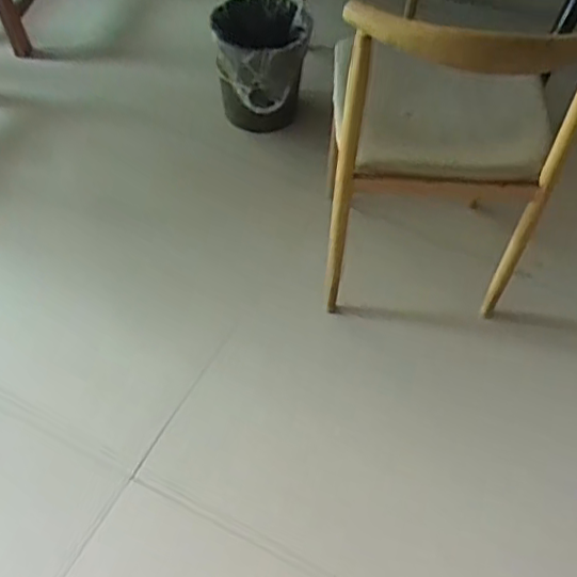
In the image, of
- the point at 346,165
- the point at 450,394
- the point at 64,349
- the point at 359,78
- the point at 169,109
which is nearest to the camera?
the point at 359,78

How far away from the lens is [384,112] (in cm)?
122.1

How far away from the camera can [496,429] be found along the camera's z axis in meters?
1.45

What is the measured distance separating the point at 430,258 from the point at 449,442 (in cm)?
42.0

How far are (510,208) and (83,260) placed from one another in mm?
1136

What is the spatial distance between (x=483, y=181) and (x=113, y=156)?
0.96 metres

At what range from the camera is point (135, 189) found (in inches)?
70.69

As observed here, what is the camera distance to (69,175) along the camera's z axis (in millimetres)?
1777

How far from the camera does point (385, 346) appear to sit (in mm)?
1516

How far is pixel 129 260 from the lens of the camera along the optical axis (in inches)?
76.46

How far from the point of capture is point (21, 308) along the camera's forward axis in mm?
1987

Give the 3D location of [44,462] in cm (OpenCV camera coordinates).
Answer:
(-45.9, 32.7, 131.1)

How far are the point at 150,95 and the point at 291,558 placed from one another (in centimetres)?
105.7

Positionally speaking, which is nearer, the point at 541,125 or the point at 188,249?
the point at 541,125

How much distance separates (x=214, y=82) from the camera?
68.27 inches

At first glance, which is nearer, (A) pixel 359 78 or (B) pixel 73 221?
(A) pixel 359 78

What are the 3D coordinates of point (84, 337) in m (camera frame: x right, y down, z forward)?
(-0.601, 0.145, 2.062)

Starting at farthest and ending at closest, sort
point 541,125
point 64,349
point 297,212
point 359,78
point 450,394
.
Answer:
point 64,349
point 297,212
point 450,394
point 541,125
point 359,78

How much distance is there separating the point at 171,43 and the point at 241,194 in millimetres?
399

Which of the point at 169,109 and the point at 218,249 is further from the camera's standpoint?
the point at 218,249

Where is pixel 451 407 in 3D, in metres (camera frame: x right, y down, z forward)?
(0.347, 0.254, 1.459)

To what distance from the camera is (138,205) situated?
1.83 meters

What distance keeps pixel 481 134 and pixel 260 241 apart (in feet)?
2.51
